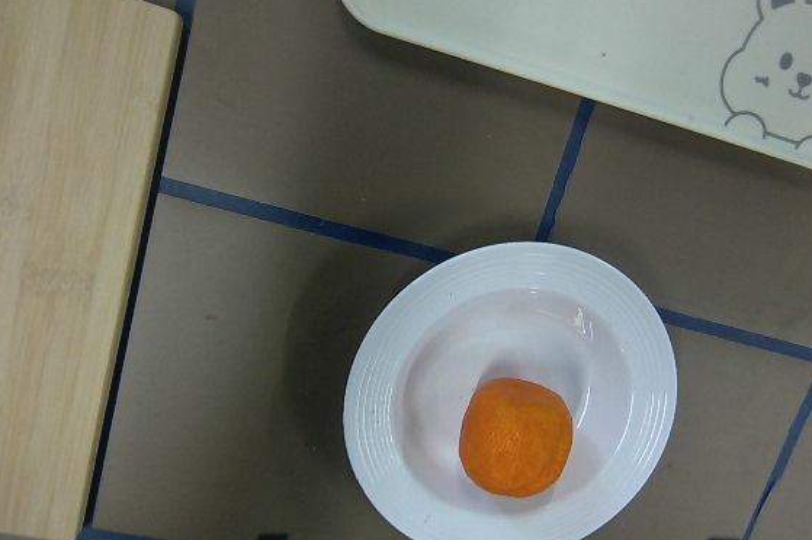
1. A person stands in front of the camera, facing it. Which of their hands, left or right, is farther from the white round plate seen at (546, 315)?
Right
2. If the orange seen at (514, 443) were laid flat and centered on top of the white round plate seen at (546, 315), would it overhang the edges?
No
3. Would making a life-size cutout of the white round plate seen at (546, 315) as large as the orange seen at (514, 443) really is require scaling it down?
Yes
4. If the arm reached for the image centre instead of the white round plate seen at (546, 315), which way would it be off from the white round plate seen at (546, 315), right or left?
Left
